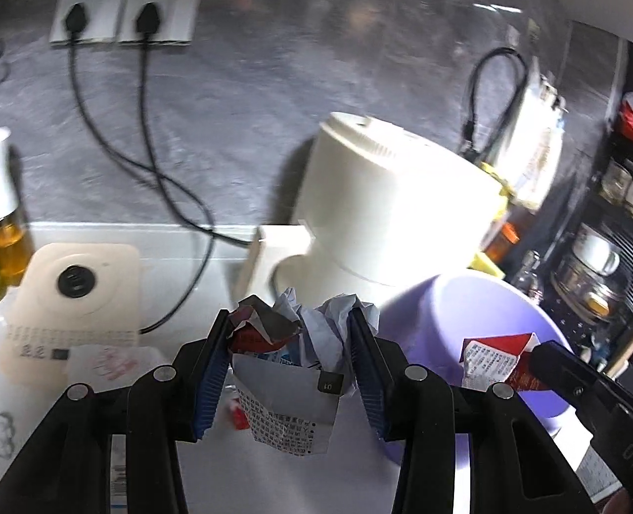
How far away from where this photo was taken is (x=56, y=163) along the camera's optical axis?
0.273 meters

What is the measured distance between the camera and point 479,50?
40.6 centimetres

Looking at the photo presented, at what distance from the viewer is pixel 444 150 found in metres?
0.351

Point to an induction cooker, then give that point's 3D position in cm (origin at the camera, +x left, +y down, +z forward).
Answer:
[76, 299], at (27.5, 5.5, 27.0)

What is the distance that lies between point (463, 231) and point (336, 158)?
0.147 meters

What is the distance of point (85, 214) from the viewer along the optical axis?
0.335m

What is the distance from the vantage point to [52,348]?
0.212 metres

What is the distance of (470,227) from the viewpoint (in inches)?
11.13

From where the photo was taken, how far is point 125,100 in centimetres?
27.4

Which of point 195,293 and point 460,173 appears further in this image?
point 195,293

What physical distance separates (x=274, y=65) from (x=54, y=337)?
41.2cm

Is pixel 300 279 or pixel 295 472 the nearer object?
pixel 295 472

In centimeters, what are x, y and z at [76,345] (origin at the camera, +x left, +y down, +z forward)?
(24.3, 9.6, 23.0)

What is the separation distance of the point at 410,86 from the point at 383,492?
0.544 m

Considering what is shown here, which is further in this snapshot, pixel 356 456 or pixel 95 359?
pixel 356 456

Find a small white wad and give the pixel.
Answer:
(0, 433)

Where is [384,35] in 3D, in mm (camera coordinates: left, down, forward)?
(-106, -314, 344)

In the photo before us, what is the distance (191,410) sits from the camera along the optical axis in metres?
0.066

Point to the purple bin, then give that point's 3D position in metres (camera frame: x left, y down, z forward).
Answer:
(432, 319), at (-0.091, 0.049, 0.220)

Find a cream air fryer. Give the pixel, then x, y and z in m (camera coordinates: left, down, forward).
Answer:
[388, 205], at (-0.061, -0.043, 0.251)

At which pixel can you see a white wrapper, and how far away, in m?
(111, 359), 0.227 m

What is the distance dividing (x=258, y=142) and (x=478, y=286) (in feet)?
1.087
